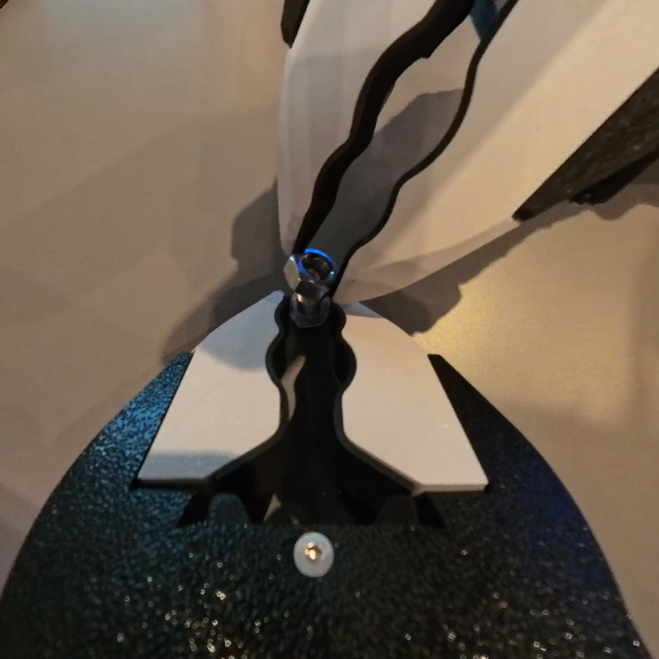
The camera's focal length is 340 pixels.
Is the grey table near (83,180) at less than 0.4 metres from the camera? yes
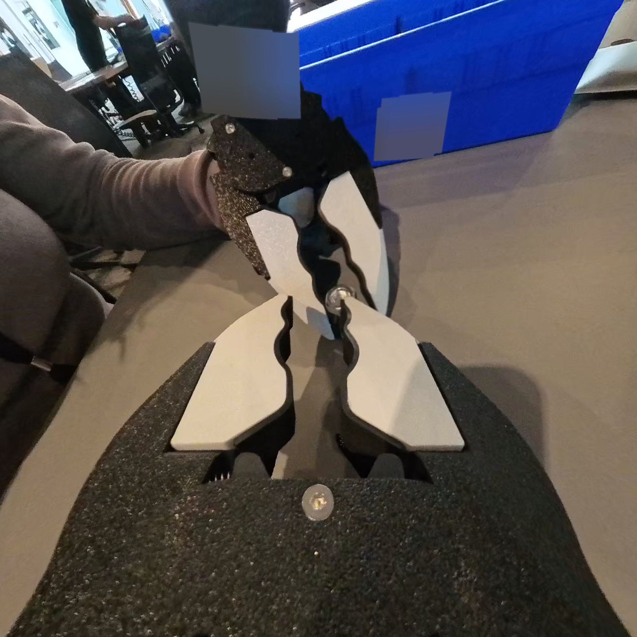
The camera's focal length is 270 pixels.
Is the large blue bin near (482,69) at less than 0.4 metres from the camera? yes
